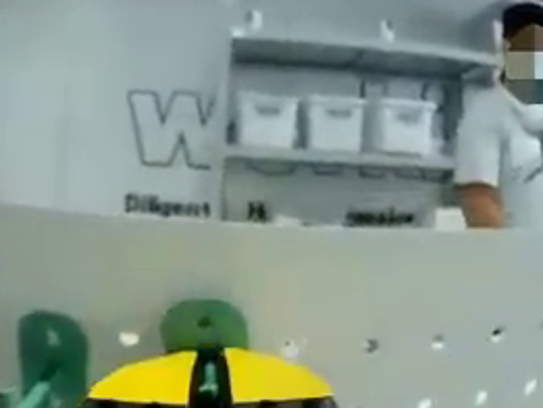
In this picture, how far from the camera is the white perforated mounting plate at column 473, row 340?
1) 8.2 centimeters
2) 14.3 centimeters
2) 14.3 centimeters
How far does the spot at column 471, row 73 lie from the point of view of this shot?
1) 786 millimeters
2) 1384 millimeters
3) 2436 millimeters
3) 2436 millimeters
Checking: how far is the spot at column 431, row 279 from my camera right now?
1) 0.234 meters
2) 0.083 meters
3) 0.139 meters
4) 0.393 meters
3) 0.139 meters
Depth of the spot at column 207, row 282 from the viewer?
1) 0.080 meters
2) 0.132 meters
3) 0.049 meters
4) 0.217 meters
2) 0.132 meters
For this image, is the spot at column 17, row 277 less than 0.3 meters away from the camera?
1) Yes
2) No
1) Yes
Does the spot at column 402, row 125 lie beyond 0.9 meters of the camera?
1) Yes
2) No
1) Yes
